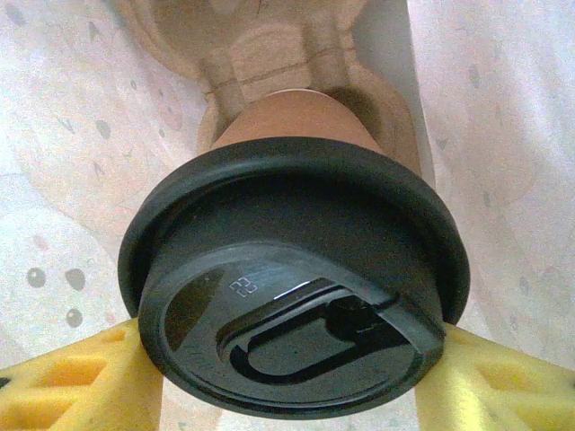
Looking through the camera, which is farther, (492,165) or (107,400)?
(492,165)

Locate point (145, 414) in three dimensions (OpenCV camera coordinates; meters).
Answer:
(-0.033, 0.047, 0.083)

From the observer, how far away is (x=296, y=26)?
154 mm

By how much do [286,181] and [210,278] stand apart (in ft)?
0.084

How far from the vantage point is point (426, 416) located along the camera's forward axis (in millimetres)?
86

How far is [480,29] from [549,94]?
0.050 meters

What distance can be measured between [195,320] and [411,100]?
0.534ft

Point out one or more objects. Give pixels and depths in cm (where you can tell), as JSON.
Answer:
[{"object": "black lid", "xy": [287, 297], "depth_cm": 7.4}, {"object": "takeout coffee", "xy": [305, 126]}, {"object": "pulp carrier", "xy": [270, 54]}]

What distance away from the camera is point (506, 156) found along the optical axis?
0.197 meters

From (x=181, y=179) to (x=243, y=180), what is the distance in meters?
0.013

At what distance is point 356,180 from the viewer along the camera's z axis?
2.94 inches

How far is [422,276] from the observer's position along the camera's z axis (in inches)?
3.02

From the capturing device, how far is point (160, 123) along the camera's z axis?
0.716 feet

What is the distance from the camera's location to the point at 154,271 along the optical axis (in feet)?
0.247

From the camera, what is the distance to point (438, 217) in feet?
0.255

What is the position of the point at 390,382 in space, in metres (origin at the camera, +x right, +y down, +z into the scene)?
(0.026, 0.041, 0.087)

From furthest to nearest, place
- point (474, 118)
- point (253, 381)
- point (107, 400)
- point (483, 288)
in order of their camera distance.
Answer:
point (483, 288)
point (474, 118)
point (253, 381)
point (107, 400)

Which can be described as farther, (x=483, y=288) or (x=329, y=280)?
(x=483, y=288)
